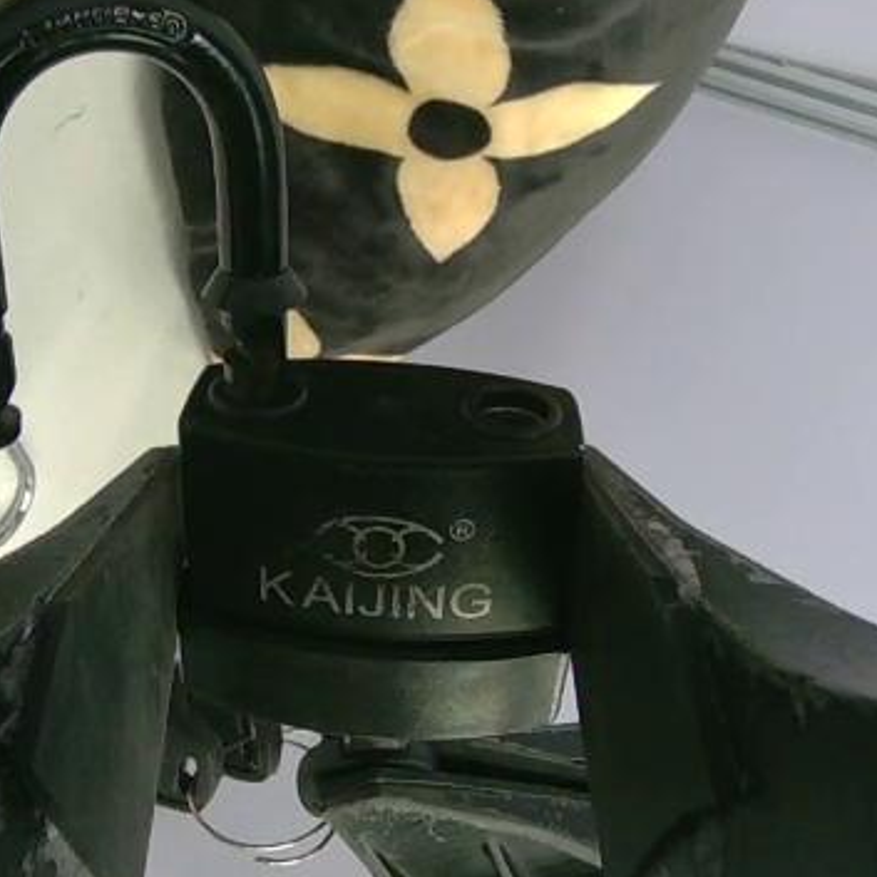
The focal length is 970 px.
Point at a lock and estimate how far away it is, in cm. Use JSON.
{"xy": [381, 525], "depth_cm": 12.3}
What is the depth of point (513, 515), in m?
0.12
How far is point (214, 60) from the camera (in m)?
0.11
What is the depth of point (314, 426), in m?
0.13
